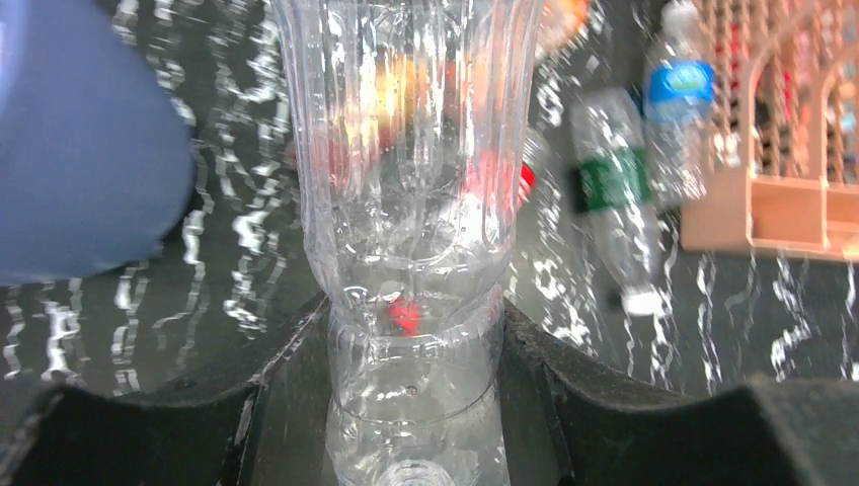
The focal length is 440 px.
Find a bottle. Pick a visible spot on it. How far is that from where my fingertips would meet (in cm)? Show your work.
Where the fingertips would meet: at (415, 302), depth ~ 14.9 cm
Bottle: at (607, 120), depth ~ 44.6 cm
Ahead = object depth - fingertip depth = 44.6 - 14.9 = 29.7 cm
Right of the fingertips ~ 19.2 cm
Down from the fingertips ~ -14.8 cm
Straight-line distance = sqrt(ahead**2 + right**2 + down**2) = sqrt(29.7**2 + 19.2**2 + (-14.8)**2) = 38.3 cm
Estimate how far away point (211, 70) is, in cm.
43.7
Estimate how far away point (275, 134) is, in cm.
44.1
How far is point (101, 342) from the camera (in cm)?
40.7
